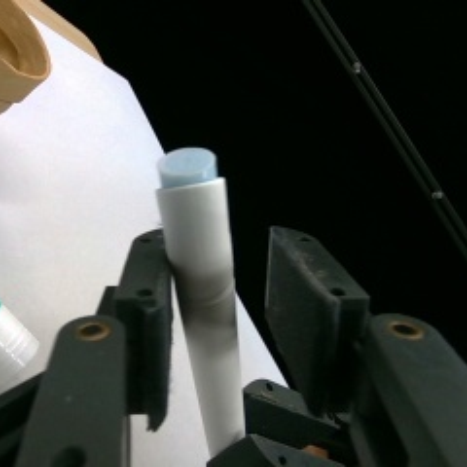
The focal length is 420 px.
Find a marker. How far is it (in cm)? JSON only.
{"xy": [191, 195], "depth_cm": 8.4}
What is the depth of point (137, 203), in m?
0.424
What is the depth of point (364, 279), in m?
1.060
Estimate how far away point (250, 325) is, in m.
0.513
